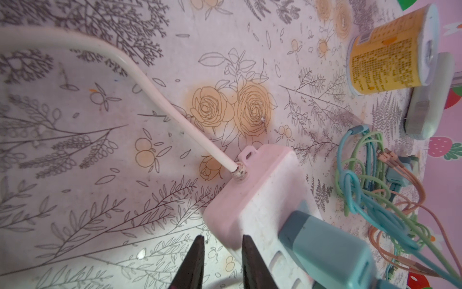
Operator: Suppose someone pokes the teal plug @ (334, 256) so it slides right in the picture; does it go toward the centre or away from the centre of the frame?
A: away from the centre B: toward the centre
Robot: A
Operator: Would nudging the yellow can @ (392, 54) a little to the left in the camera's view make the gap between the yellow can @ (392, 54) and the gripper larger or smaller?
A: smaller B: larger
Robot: A
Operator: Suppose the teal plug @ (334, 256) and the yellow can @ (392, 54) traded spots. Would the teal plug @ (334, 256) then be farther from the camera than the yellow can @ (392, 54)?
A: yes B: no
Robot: A
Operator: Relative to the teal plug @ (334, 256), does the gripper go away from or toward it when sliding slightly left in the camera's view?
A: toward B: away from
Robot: B
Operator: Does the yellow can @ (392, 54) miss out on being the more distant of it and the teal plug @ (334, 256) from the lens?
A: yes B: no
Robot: B
